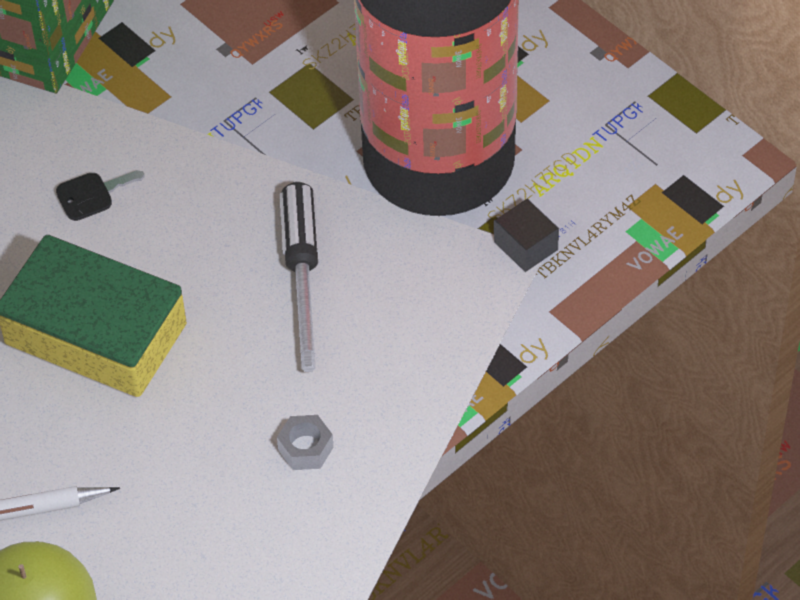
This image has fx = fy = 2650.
Q1. Say the depth of the nut at x=305, y=429. Report lengths in m.
A1. Roughly 1.41 m

Q2. What depth would a depth sensor at the camera report for the sponge at x=92, y=315 in m?
A2. Roughly 1.42 m

Q3. How far is the screwdriver at x=301, y=256 from me, looking through this camera in m?
A3. Roughly 1.46 m

Q4. How far are the screwdriver at x=301, y=256 and the block at x=526, y=235 from each other in m?
A4. Roughly 0.12 m

Q5. Compute the depth of the block at x=526, y=235 in camera coordinates. Report lengths in m.
A5. Roughly 1.46 m

Q6. In this picture, how far from the camera is the point at x=255, y=489 in m?
A6. Roughly 1.40 m

